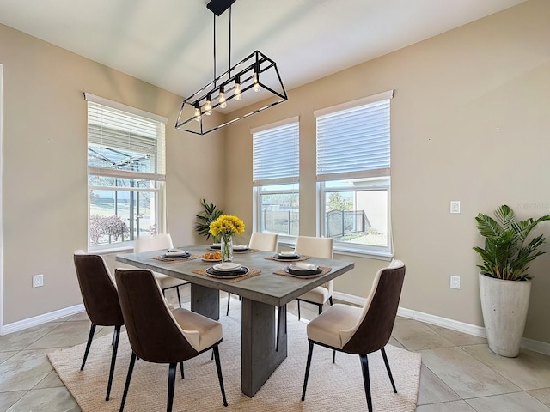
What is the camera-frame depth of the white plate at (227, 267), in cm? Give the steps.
Opposite edges: (212, 266), (242, 266)
Real span parallel to the image plane ≈ 20.5 cm
Span in the image = 242 − 212 = 30 px
Focal length ≈ 260 px
Distance = focal length × real span / span in the image = 260 × 20.5 / 30 = 177.7 cm
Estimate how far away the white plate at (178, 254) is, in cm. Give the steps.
Opposite edges: (163, 255), (190, 255)
Real span parallel to the image plane ≈ 24.0 cm
Span in the image = 190 − 163 = 27 px
Distance = focal length × real span / span in the image = 260 × 24.0 / 27 = 231.1 cm
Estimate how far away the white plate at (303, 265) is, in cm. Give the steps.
Opposite edges: (288, 265), (318, 267)
Real span parallel to the image plane ≈ 21.2 cm
Span in the image = √((318 − 288)² + (267 − 265)²) = 30 px
Distance = focal length × real span / span in the image = 260 × 21.2 / 30 = 183.7 cm
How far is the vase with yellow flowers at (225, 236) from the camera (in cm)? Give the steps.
Opposite edges: (226, 214), (226, 262)
Real span parallel to the image plane ≈ 37.6 cm
Span in the image = 262 − 214 = 48 px
Distance = focal length × real span / span in the image = 260 × 37.6 / 48 = 203.7 cm
